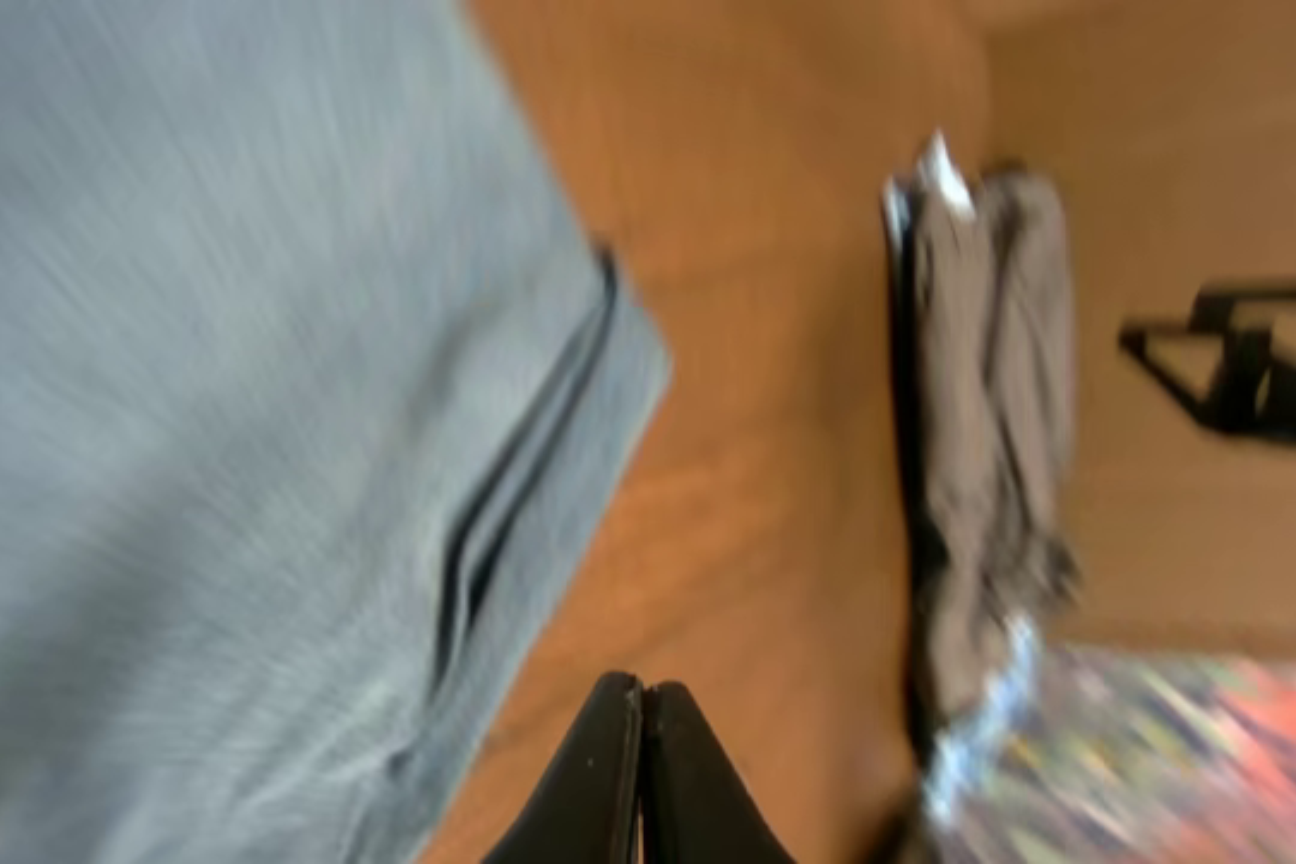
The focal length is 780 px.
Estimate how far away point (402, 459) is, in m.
0.248
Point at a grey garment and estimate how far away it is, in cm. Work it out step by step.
Position in the image: (1009, 250)
Edges: (993, 178), (997, 670)
Span in pixels = √((997 − 993)² + (670 − 178)²) = 492 px
Physical span ≈ 53.7 cm
Distance = focal length × physical span / span in pixels = 780 × 53.7 / 492 = 85.1 cm
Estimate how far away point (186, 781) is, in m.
0.202
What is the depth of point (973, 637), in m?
0.776
